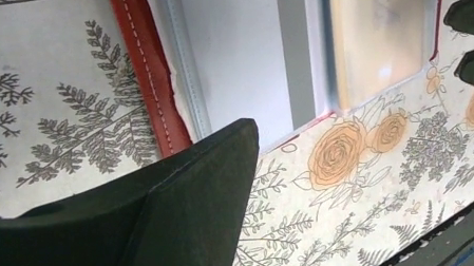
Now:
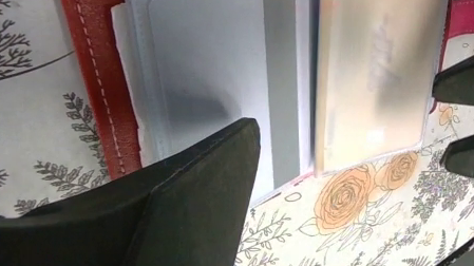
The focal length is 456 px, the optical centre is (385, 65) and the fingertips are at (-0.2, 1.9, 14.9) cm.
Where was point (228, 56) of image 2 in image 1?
[245, 7]
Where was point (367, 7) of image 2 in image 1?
out of view
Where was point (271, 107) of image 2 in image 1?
[285, 53]
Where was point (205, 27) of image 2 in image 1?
out of view
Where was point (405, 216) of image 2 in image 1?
[394, 182]
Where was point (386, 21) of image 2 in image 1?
out of view
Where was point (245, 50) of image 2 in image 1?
[259, 1]
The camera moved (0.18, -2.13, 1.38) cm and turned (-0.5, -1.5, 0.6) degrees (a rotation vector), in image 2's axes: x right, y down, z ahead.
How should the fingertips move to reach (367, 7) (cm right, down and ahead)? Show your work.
In image 1: out of view, so can't triangulate
Depth: about 17.3 cm
Right of the camera = (x - centre x) * depth / focal length = (367 - 385) * 17.3 / 456 = -0.7 cm
Down from the camera = (y - centre y) * depth / focal length = (7 - 65) * 17.3 / 456 = -2.2 cm
Offset = (right, down, depth) - fingertips = (-0.7, -2.2, 17.3) - (-0.2, 1.9, 14.9) = (-0.5, -4.1, 2.4) cm
Between the fingers? no
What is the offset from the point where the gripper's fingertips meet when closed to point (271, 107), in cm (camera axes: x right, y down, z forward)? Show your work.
In image 1: (285, 53)
Lens distortion: small
Without the rotation = (285, 53) rotated by (0.5, 1.5, -0.6) degrees = (297, 50)
Shift in y = 50 - 107 = -57 px
Pixels from centre = 50 - 65 = -15 px
Depth = (focal length * move down - pixels from centre * move ahead) / shift = (456 * (-2.13) - (-15) * 1.38) / (-57) = (-971.28 - (-20.7)) / (-57) = -950.58 / (-57) = 16.7 cm
Right of the camera = (x - centre x) * depth / focal length = (271 - 385) * 16.7 / 456 = -4.2 cm
Down from the camera = (y - centre y) * depth / focal length = (107 - 65) * 16.7 / 456 = 1.5 cm
Offset = (right, down, depth) - fingertips = (-4.2, 1.5, 16.7) - (-0.2, 1.9, 14.9) = (-4.0, -0.4, 1.8) cm
Between the fingers? maybe
